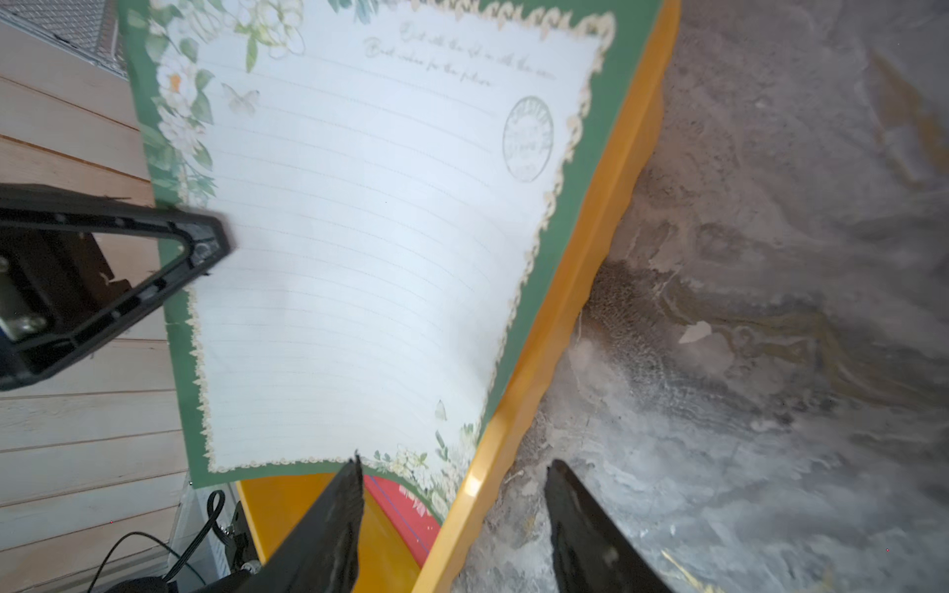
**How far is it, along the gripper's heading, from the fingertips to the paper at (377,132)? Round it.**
~7 cm

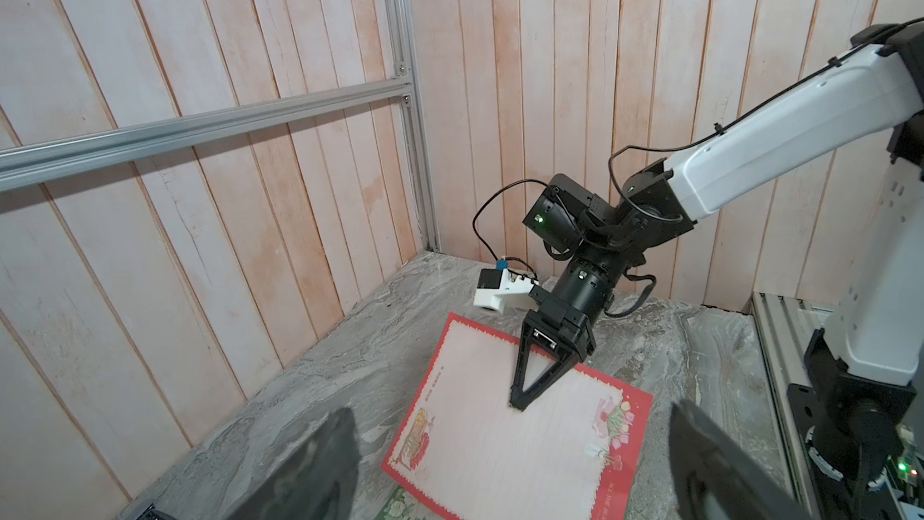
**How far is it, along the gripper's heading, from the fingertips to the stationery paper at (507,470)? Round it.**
~15 cm

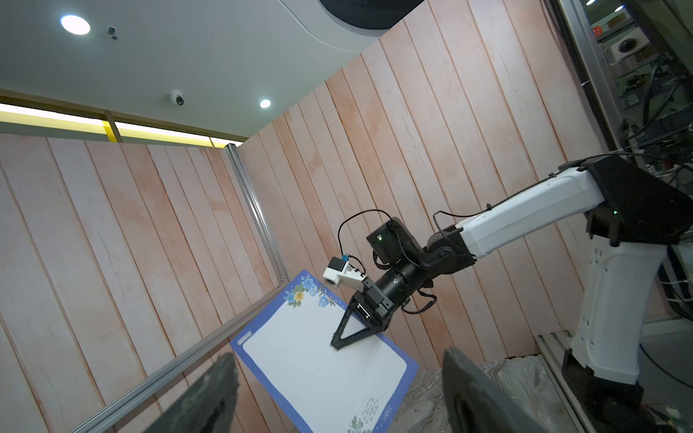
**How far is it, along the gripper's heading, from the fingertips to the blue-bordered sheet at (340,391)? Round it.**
~13 cm

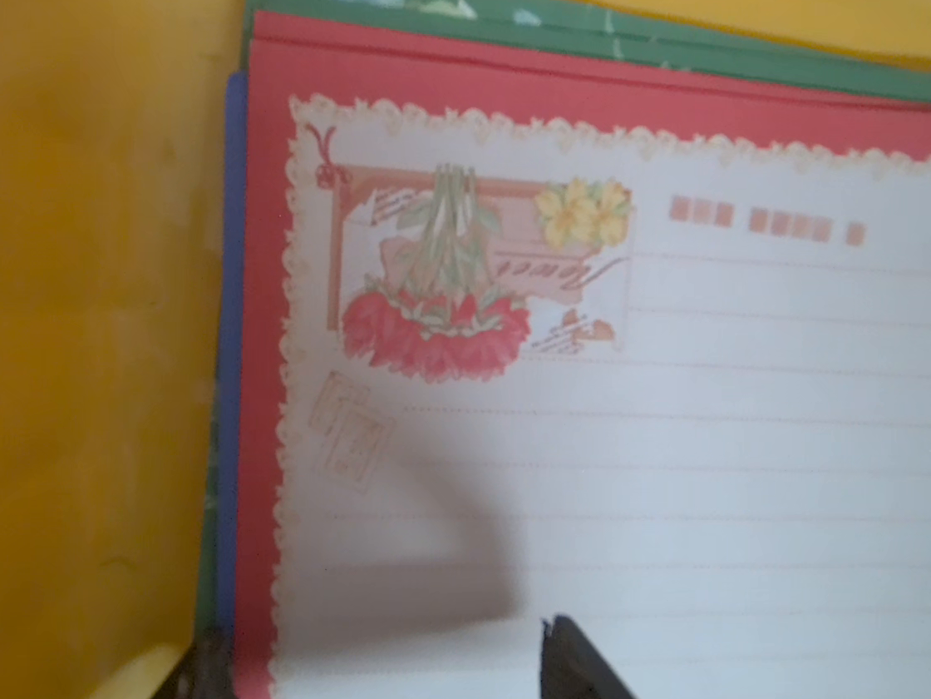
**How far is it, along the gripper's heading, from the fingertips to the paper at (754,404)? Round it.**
~2 cm

